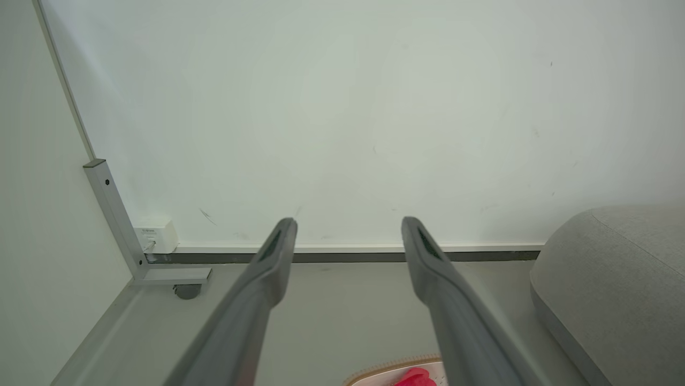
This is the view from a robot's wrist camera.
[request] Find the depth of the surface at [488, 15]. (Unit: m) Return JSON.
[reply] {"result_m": 0.548}
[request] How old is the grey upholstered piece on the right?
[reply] The photo doesn't show how old it is.
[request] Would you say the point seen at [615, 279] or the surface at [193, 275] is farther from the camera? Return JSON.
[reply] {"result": "surface at [193, 275]"}
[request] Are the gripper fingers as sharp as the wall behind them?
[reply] No, the gripper fingers look somewhat blurry, especially toward the bottom of the photo.
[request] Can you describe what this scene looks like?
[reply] Two grey gripper fingers reach toward a plain white wall with a few scuff marks and a grey floor below it. On the left there is a white panel with a metal bracket-like foot and a small white box by the wall, and on the right is a rounded, light grey upholstered piece. At the bottom edge, part of a pale item with a tan rim and something bright pinkish-red in it is visible.
